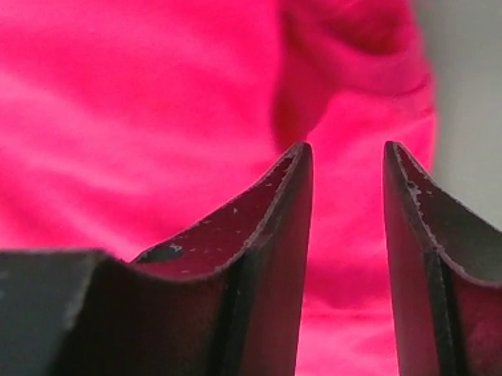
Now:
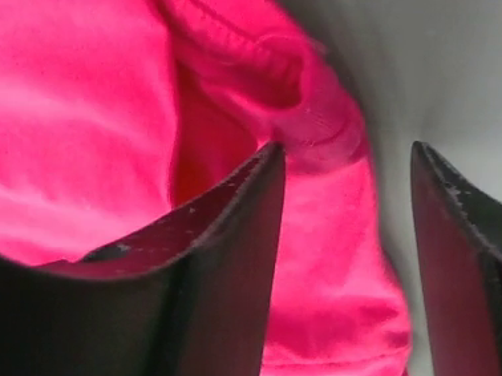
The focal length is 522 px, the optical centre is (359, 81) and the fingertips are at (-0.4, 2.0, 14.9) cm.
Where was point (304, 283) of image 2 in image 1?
[346, 239]
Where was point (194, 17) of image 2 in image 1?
out of view
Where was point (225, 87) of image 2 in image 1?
[321, 36]
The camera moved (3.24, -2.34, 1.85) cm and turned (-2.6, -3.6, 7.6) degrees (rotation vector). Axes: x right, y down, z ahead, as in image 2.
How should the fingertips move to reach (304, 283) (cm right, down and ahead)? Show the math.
Match in image 1: (346, 239)
Lens distortion: small
Without the rotation = (346, 239) rotated by (2.6, 3.6, -7.6) degrees = (398, 212)
Disparity in x = 398 - 304 = 94 px
Pixels from centre = 398 - 359 = 39 px
Depth = (focal length × move right - pixels from centre × move ahead) / disparity = (522 × 3.24 - 39 × 1.85) / 94 = (1691.28 - 72.15) / 94 = 1619.13 / 94 = 17.2 cm
Right of the camera = (x - centre x) × depth / focal length = (304 - 359) × 17.2 / 522 = -1.8 cm
Down from the camera = (y - centre y) × depth / focal length = (283 - 81) × 17.2 / 522 = 6.7 cm
Offset = (right, down, depth) - fingertips = (-1.8, 6.7, 17.2) - (-0.4, 2.0, 14.9) = (-1.4, 4.7, 2.3) cm
Between the fingers? no
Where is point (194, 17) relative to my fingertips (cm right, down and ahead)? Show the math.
Match in image 1: out of view, so can't triangulate
Estimated depth ≈ 13.3 cm
Right of the camera = (x - centre x) × depth / focal length = (194 - 359) × 13.3 / 522 = -4.2 cm
Down from the camera = (y - centre y) × depth / focal length = (17 - 81) × 13.3 / 522 = -1.6 cm
Offset = (right, down, depth) - fingertips = (-4.2, -1.6, 13.3) - (-0.4, 2.0, 14.9) = (-3.8, -3.6, -1.6) cm
Between the fingers? no
